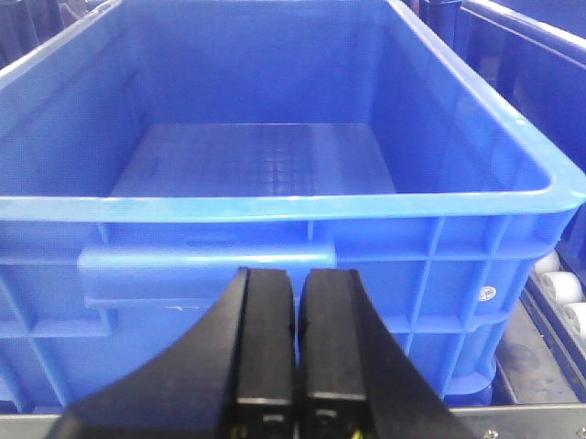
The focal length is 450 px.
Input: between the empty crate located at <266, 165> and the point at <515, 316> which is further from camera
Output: Farther: the empty crate located at <266, 165>
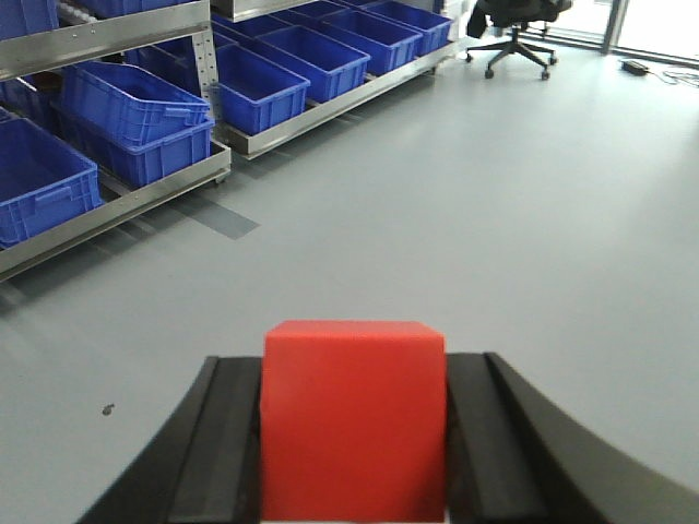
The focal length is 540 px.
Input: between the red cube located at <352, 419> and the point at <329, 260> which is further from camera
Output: Farther: the point at <329, 260>
